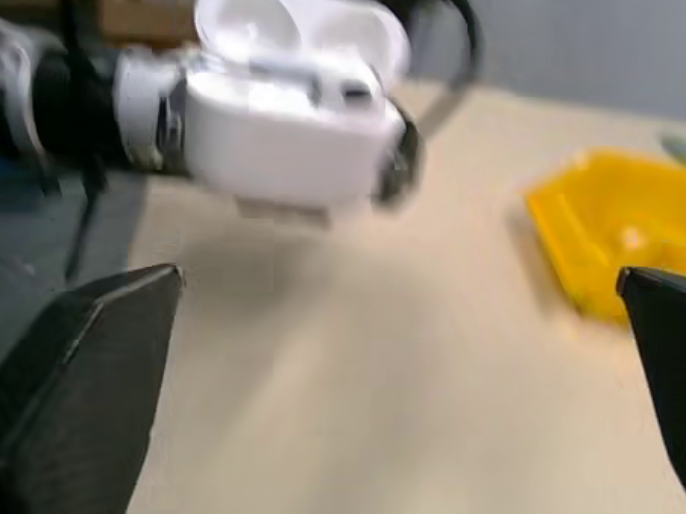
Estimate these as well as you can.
Tell me the distance from the camera to the surface at (269, 366). Answer in mm. Answer: 304
What is the depth value of the surface at (123, 91)? Answer in mm. Answer: 296
Give me the depth of the surface at (217, 14). Answer in mm. Answer: 161
